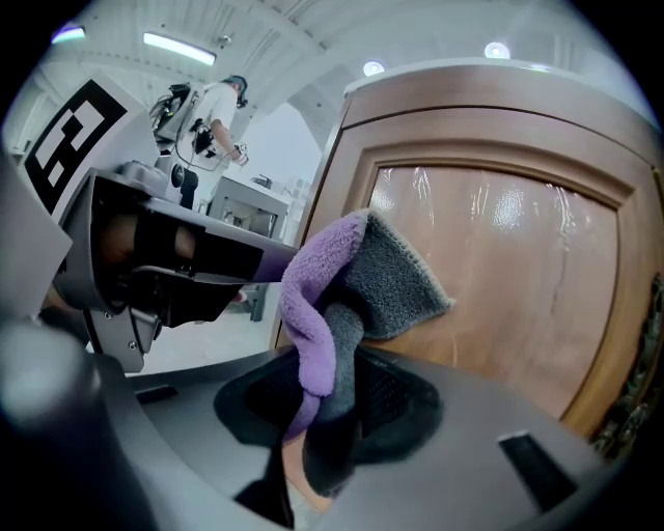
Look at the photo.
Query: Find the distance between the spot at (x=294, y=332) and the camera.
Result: roughly 3.2 inches
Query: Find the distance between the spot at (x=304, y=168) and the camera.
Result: roughly 138.0 inches
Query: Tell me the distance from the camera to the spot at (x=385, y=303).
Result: roughly 3.7 inches
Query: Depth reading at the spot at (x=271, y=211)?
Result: roughly 32.3 inches
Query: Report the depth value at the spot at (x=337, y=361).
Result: roughly 3.3 inches
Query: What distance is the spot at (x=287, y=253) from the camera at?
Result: roughly 4.2 inches
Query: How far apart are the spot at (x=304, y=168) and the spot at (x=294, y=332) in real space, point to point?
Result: roughly 169.3 inches
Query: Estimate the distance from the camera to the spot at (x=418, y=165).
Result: roughly 3.5 inches
